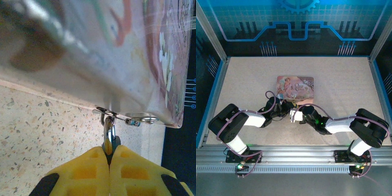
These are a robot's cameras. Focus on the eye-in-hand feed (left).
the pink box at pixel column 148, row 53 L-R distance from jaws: 2.0 centimeters to the right
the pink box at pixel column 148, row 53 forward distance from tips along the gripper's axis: 1.6 centimeters
